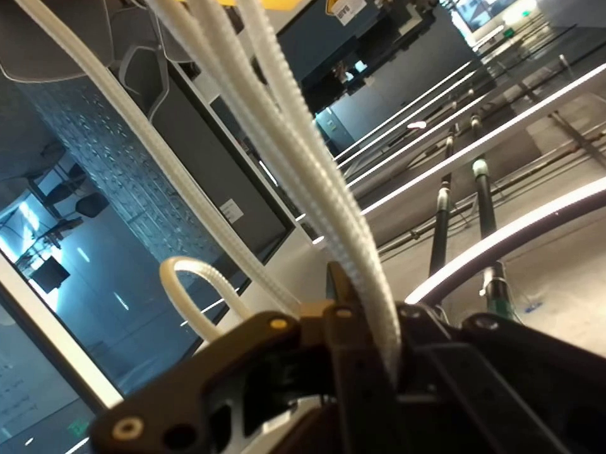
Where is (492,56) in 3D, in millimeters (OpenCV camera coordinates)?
(2749, -2493, 7011)

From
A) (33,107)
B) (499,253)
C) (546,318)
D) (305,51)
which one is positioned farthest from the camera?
(305,51)

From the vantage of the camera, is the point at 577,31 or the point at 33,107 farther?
the point at 577,31

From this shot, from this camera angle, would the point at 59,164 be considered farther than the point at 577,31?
No

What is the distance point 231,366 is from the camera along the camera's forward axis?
0.101 meters

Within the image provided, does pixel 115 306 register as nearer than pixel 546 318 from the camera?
No

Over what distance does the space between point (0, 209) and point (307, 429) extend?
510.4 cm

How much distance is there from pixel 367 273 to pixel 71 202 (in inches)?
194.99

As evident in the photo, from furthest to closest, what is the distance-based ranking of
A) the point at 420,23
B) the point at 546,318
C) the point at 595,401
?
the point at 420,23, the point at 546,318, the point at 595,401

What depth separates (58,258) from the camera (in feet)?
15.045

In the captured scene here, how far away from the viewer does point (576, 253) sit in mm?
3361

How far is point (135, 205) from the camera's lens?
4210 millimetres

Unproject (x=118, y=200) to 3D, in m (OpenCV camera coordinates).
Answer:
(-1.717, -0.251, 4.202)

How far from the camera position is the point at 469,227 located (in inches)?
176.11

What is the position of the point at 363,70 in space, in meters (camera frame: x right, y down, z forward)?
(0.863, -2.280, 6.829)

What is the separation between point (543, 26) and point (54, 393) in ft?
24.904

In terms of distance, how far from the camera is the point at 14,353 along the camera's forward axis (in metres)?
2.673

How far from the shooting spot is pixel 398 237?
5506 mm

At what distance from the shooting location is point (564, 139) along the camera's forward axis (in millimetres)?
5030

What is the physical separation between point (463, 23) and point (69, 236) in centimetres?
615.8

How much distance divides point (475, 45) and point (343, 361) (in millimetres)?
7820

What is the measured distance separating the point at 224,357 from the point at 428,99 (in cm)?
754.7

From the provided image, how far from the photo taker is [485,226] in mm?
3364
